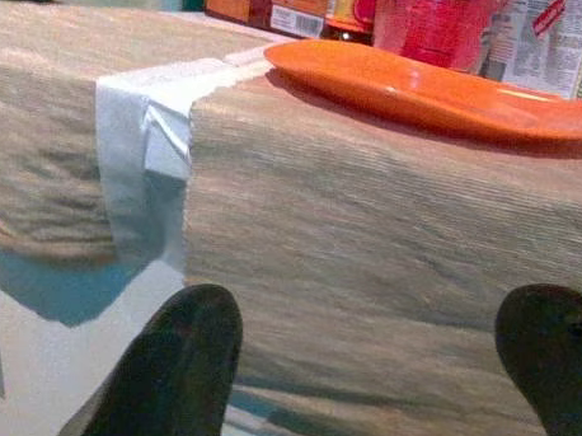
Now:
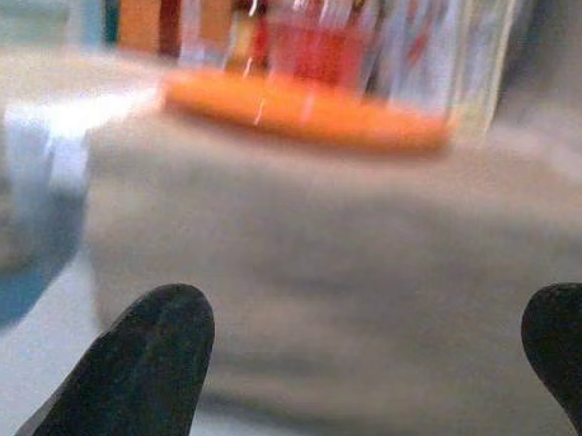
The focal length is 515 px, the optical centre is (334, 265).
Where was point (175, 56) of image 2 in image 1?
[269, 23]
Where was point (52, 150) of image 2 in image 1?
[151, 121]
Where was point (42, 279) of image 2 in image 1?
[130, 268]
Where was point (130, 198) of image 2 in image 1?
[238, 183]
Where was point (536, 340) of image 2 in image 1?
on the gripper
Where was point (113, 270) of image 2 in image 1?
[213, 267]
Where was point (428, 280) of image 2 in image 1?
out of view
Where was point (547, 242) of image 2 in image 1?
out of view
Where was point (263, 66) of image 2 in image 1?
[366, 34]
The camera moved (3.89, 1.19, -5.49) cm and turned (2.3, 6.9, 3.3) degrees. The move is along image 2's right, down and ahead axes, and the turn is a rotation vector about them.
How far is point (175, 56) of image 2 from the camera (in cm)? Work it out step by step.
Match in image 1: (269, 23)
Lens distortion: small
Corrected for the turn = (269, 23) rotated by (-2.3, -6.9, -3.3) degrees = (193, 48)
Disparity in x = 193 - 175 = 18 px
Pixels from centre = 193 - 334 = -141 px
Depth = (focal length * move right - pixels from centre * move ahead) / disparity = (515 * 3.89 - (-141) * (-5.49)) / 18 = (2003.35 - 774.09) / 18 = 1229.26 / 18 = 68.3 cm
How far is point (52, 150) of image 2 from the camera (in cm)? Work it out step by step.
Match in image 1: (151, 121)
Lens distortion: small
Corrected for the turn = (151, 121) rotated by (-2.3, -6.9, -3.3) degrees = (72, 149)
Disparity in x = 72 - 52 = 20 px
Pixels from centre = 72 - 334 = -262 px
Depth = (focal length * move right - pixels from centre * move ahead) / disparity = (515 * 3.89 - (-262) * (-5.49)) / 20 = (2003.35 - 1438.38) / 20 = 564.97 / 20 = 28.2 cm
